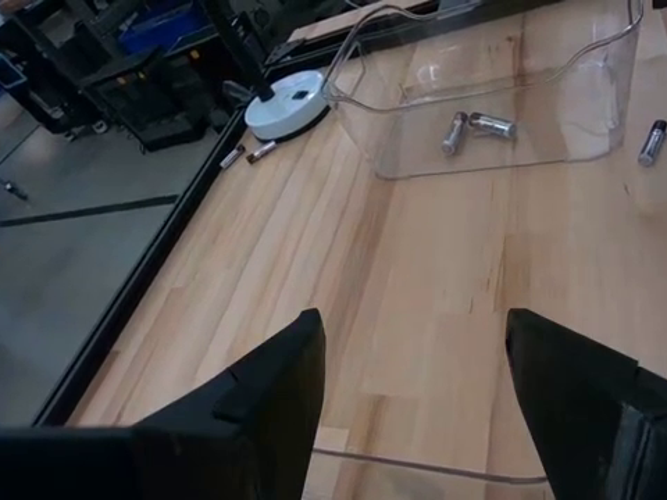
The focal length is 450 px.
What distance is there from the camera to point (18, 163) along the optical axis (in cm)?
426.4

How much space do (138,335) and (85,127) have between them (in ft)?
13.27

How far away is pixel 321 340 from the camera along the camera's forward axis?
0.10 m

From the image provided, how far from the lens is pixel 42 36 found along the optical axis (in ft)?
11.18

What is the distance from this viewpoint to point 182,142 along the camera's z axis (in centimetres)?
303.2

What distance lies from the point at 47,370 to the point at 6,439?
241.7cm

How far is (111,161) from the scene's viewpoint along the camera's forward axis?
3365 millimetres

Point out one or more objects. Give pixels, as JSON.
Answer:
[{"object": "trays", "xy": [505, 84]}]

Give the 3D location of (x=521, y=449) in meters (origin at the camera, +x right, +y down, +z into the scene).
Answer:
(0.108, 0.114, 0.248)

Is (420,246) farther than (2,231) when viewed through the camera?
No

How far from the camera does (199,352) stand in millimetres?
419

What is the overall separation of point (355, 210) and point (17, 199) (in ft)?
13.67

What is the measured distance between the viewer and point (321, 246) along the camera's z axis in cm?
43.6

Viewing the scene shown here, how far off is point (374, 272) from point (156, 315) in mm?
245

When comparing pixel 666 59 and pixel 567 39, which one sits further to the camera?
pixel 567 39

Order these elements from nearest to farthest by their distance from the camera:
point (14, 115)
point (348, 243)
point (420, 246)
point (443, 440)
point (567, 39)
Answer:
point (443, 440), point (420, 246), point (348, 243), point (567, 39), point (14, 115)

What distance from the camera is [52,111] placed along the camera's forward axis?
3905mm

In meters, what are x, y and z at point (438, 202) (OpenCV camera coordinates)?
(0.096, -0.044, 0.405)
